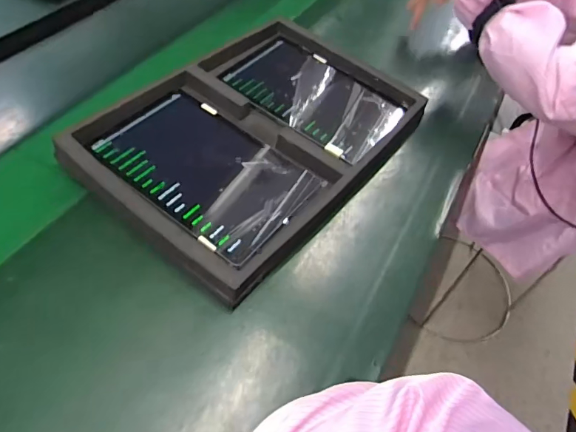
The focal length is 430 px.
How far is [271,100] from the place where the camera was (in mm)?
634

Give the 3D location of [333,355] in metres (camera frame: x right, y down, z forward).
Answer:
(0.047, 0.143, 0.446)

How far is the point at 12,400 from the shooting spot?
1.251 ft

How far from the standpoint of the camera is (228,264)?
45.3 cm

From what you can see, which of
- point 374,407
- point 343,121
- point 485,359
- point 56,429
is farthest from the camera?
point 485,359

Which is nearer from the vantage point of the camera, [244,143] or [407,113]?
[244,143]

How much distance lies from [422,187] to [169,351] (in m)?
0.379

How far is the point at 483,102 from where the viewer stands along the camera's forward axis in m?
0.730

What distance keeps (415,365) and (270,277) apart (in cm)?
82.8

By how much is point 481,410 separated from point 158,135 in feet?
1.520

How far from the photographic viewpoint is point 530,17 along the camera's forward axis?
1.938ft

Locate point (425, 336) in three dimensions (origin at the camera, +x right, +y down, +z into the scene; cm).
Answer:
(38.7, 33.8, 122.2)

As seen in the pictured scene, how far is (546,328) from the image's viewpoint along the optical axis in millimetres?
1205

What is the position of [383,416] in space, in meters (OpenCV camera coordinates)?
(0.072, 0.151, 0.328)

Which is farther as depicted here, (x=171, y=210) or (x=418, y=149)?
(x=418, y=149)

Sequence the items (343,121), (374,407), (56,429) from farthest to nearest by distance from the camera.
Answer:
(343,121), (56,429), (374,407)

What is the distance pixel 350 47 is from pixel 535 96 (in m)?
0.360

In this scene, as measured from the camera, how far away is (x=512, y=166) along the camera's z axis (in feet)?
2.756

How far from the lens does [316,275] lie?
50.3cm

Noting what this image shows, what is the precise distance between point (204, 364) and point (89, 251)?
0.609ft

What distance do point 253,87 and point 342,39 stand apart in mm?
271

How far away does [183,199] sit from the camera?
0.509m

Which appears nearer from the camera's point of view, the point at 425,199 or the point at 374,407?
the point at 374,407
